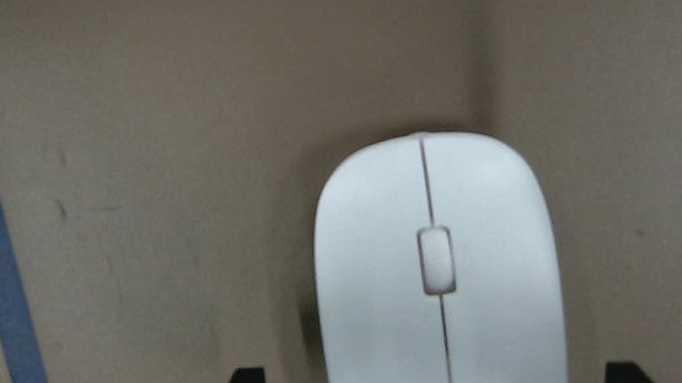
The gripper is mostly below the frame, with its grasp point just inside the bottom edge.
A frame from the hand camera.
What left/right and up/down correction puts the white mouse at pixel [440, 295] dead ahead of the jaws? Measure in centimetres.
Move 0.0 cm to the right and 3.3 cm up.
